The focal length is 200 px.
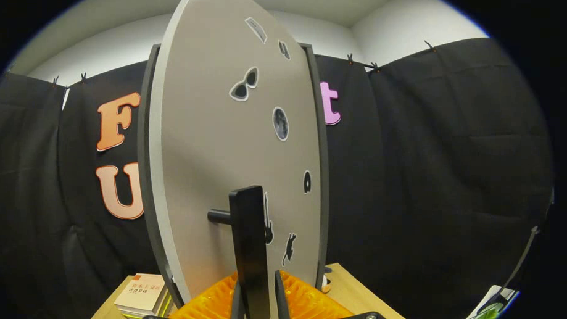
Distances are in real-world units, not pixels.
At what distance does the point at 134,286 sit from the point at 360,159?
127.5 centimetres

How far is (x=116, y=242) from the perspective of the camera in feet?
2.130

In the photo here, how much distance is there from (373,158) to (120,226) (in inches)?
54.91

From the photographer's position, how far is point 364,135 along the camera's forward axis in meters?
1.096

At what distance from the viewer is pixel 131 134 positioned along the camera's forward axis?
2.293ft

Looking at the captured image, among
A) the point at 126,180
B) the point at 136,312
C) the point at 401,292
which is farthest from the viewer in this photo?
the point at 401,292

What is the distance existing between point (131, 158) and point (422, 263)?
1.590 meters

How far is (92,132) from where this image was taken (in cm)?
64.2

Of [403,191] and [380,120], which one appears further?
[380,120]

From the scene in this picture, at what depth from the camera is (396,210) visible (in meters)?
1.019

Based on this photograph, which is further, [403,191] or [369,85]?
[369,85]

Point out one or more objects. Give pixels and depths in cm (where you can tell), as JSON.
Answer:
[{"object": "wooden table", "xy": [353, 295], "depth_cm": 59.5}, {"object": "cabinet door", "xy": [223, 144]}, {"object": "door handle", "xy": [250, 255]}]

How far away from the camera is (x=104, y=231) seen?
63.3 centimetres

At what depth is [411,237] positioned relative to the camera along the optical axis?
0.894 m

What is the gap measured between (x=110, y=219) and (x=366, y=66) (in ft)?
6.003

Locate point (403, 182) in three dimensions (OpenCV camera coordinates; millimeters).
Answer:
(688, 119, 1006)

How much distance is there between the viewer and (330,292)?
65.2 centimetres

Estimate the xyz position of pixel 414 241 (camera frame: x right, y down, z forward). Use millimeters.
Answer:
(760, 477, 868)
